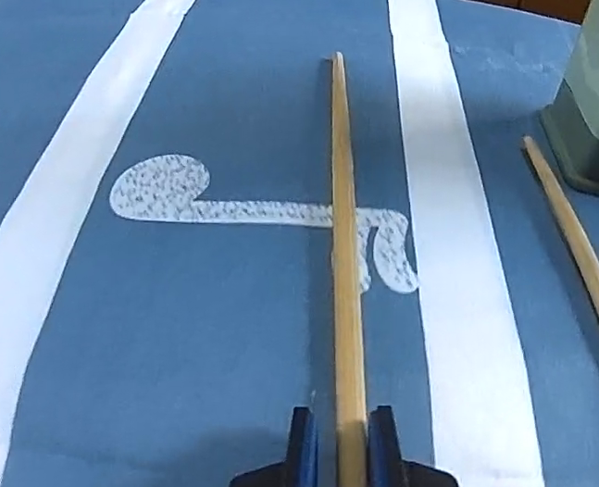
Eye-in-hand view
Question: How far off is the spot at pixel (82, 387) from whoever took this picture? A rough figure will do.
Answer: Depth: 13 cm.

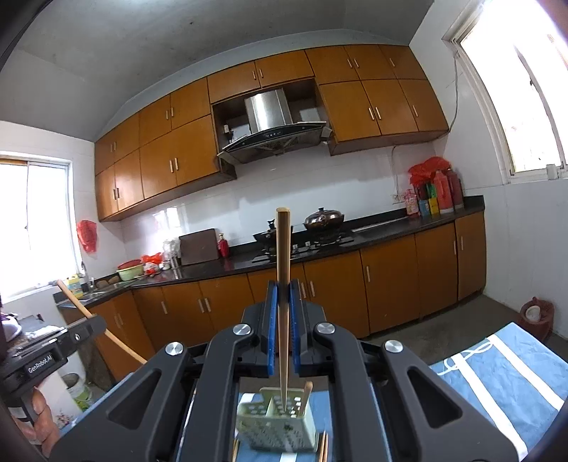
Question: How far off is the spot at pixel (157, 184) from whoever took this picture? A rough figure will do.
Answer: Depth: 167 cm.

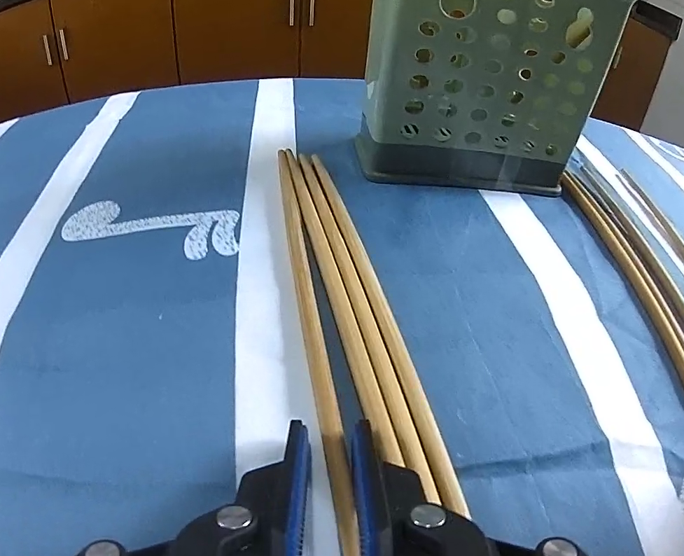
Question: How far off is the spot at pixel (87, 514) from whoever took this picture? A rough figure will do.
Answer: Depth: 10 cm.

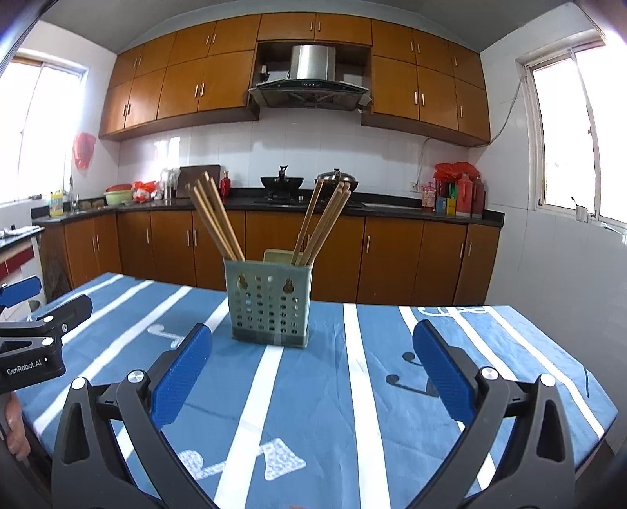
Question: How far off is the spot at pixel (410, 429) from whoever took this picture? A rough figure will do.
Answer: Depth: 21 cm.

